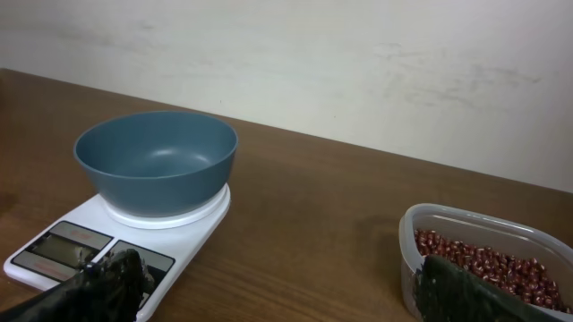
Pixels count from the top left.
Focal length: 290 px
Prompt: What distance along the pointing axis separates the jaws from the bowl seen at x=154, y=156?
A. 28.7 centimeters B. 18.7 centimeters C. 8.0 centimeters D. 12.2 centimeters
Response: A

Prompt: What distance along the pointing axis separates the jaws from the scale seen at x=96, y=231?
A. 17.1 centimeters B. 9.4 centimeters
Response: A

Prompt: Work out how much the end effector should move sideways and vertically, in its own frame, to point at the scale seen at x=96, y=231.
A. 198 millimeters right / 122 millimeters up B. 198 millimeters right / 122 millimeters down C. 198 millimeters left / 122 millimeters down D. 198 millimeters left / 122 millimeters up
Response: C

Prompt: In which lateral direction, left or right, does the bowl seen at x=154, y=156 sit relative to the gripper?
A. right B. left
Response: B

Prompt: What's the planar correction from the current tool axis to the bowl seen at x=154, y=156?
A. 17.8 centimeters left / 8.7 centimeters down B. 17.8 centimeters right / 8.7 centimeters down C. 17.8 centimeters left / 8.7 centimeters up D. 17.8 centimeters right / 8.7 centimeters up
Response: A

